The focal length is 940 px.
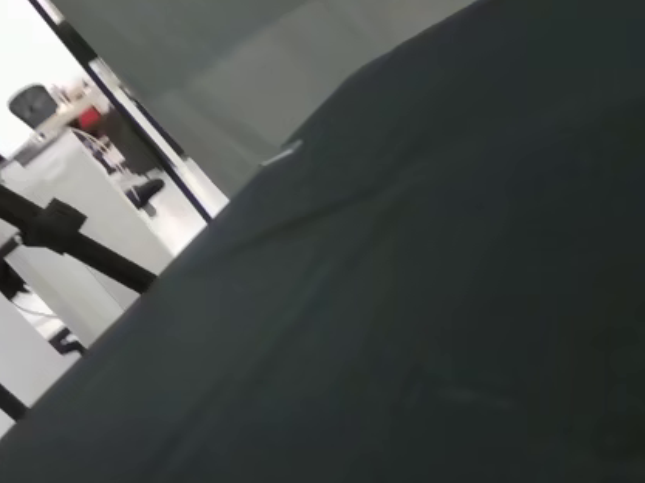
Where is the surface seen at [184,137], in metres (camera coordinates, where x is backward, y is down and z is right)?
(-2.489, -0.272, -0.359)

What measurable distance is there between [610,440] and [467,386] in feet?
0.228

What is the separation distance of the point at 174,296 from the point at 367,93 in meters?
0.257

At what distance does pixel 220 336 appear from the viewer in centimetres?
50.0

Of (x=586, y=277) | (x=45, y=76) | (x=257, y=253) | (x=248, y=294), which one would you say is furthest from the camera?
(x=45, y=76)

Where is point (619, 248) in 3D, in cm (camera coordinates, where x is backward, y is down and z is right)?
(-32.0, 0.2, 10.0)

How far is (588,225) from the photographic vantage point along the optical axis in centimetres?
34.8

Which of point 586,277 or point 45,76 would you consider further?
point 45,76

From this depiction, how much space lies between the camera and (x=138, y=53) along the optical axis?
2340 millimetres

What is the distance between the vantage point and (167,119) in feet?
8.112

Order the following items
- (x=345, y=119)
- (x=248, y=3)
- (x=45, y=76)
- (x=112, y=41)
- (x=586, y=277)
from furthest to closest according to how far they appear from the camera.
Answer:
1. (x=45, y=76)
2. (x=112, y=41)
3. (x=248, y=3)
4. (x=345, y=119)
5. (x=586, y=277)

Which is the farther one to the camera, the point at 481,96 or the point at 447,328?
the point at 481,96

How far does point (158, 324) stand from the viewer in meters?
0.594

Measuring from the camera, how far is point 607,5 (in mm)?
566

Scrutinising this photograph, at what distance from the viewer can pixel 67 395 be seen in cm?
58.5

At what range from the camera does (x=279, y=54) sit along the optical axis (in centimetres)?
214.7

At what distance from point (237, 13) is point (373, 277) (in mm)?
1776

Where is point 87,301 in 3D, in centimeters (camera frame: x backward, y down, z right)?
(-292.4, 18.5, -72.5)

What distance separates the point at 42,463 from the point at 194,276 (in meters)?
0.177

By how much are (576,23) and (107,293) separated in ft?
8.196

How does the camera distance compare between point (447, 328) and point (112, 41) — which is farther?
point (112, 41)

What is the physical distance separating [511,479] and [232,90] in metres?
2.094

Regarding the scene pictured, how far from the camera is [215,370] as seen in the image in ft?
1.520
